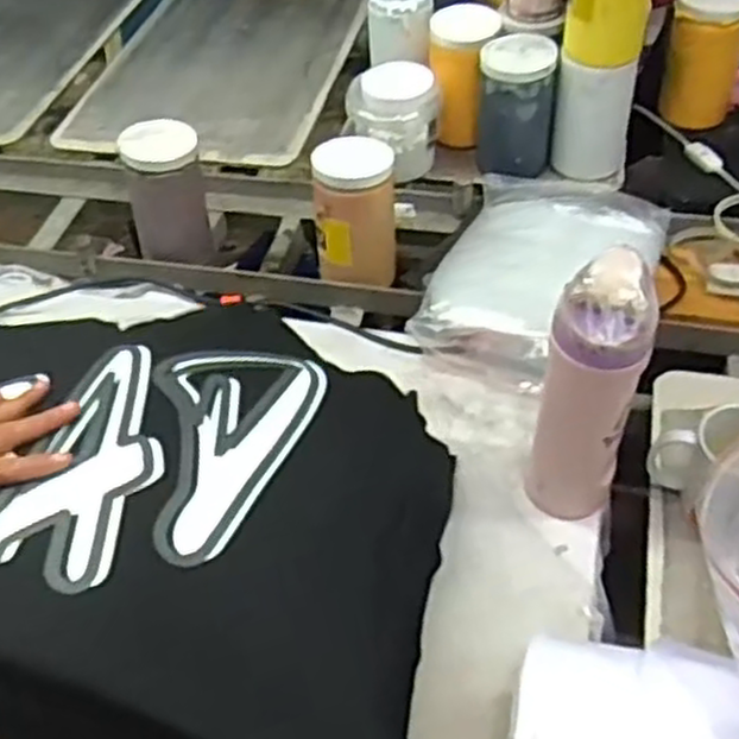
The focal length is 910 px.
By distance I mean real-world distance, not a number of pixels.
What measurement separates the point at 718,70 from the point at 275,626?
3.199 feet

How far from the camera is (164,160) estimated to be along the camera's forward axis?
106.6cm

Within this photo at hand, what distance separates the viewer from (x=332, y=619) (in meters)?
0.694

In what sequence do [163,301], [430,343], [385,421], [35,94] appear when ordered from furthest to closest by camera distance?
[35,94] → [163,301] → [430,343] → [385,421]

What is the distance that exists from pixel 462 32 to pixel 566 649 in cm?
82.0

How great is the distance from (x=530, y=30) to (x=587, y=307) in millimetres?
616

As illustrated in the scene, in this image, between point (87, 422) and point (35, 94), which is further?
point (35, 94)

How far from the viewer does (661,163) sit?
1251 mm

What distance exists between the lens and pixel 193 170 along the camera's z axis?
1.100m

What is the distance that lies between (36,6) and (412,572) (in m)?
1.424

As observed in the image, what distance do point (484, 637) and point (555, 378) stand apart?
24.8 cm

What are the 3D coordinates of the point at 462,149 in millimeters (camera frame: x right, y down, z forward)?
(130, -308, 1272)

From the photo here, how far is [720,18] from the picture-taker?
3.809ft

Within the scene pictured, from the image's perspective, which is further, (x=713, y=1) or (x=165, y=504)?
(x=713, y=1)

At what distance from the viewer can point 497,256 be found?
103.1 cm

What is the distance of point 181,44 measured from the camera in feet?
5.086

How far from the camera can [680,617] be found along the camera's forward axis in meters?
0.819

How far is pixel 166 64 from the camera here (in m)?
1.511

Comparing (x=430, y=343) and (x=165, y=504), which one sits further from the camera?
(x=430, y=343)

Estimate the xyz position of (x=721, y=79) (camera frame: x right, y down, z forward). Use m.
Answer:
(0.474, -0.392, 1.242)

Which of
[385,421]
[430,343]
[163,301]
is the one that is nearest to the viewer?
[385,421]

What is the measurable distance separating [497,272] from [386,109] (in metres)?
0.291

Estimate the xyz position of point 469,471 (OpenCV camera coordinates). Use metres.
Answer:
(0.100, 0.102, 0.929)
